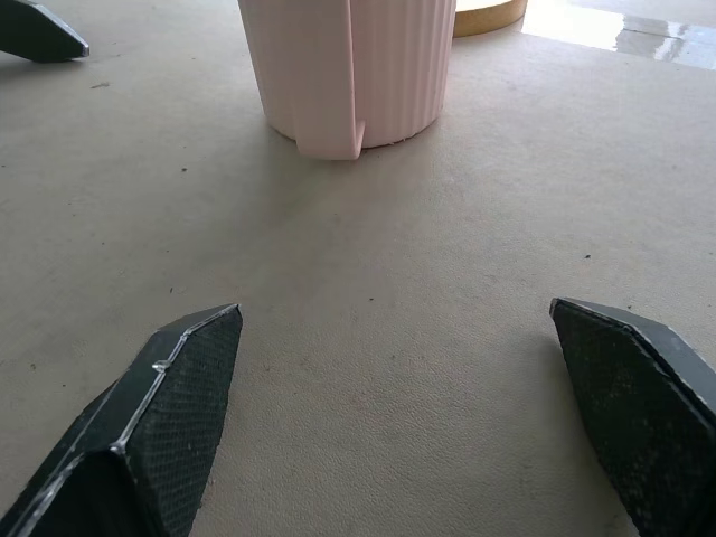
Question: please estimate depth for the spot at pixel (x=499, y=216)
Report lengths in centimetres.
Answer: 13.5

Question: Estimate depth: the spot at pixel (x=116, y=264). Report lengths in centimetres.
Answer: 12.9

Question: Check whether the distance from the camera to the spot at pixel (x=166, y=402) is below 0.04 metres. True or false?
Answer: false

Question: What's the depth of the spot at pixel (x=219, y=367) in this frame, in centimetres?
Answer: 8.7

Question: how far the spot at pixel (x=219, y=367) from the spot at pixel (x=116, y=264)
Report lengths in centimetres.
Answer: 6.3

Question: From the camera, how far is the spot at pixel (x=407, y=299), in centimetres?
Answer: 11.4

